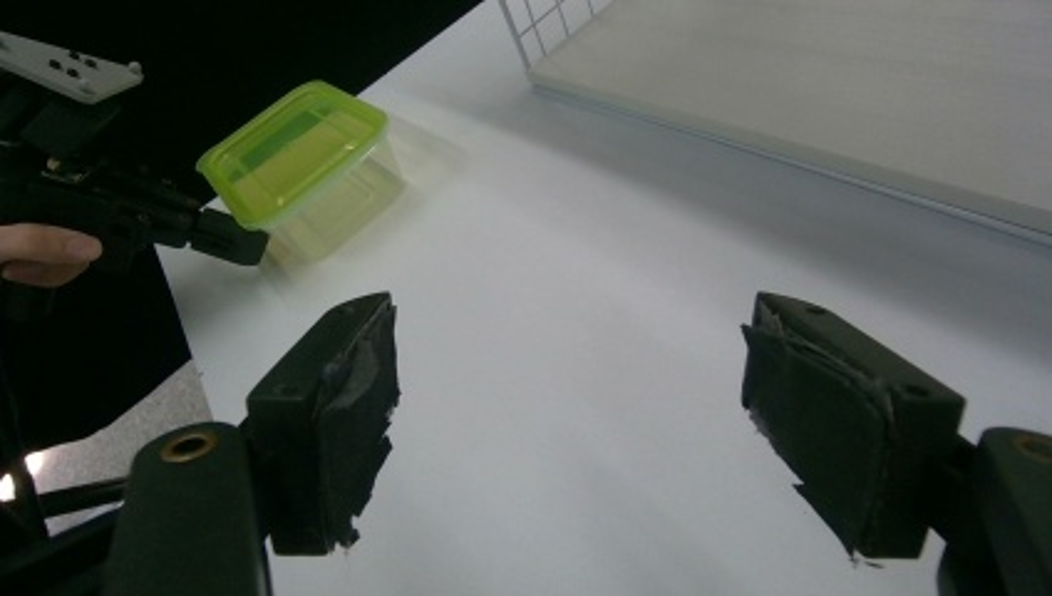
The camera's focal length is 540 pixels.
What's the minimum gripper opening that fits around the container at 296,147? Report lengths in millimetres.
109
